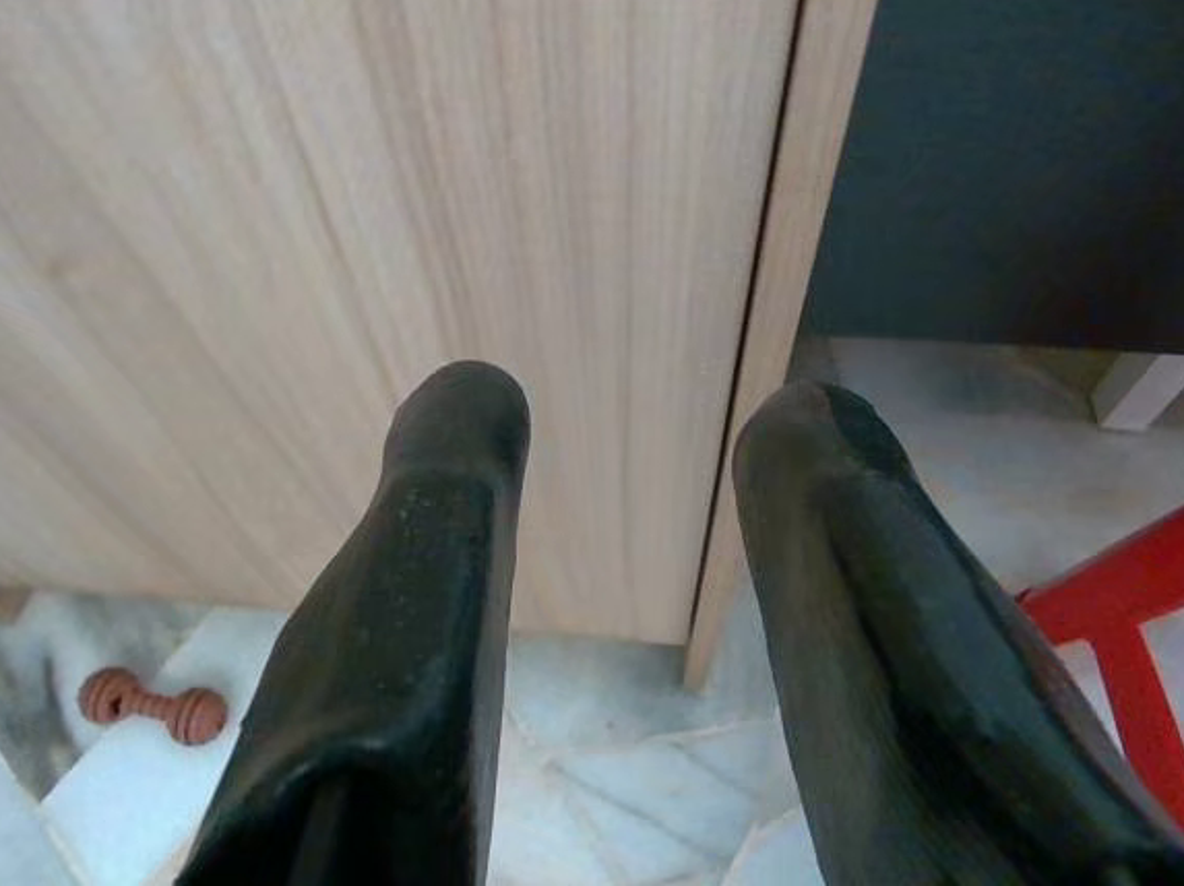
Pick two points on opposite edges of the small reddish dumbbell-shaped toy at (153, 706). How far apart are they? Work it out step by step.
Physical span ~ 11.0 cm
Opposite edges: (82, 689), (225, 723)
Span in pixels = sqrt((225 - 82)**2 + (723 - 689)**2) = 147 px
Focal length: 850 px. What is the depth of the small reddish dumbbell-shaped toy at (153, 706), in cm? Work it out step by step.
Distance = focal length * physical span / span in pixels = 850 * 11.0 / 147 = 63.6 cm
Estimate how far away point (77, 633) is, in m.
0.66
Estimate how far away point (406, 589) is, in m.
0.06
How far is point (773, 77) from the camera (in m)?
0.20
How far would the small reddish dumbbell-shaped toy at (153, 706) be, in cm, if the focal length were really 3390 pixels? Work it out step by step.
Distance = focal length * physical span / span in pixels = 3390 * 11.0 / 147 = 253.7 cm
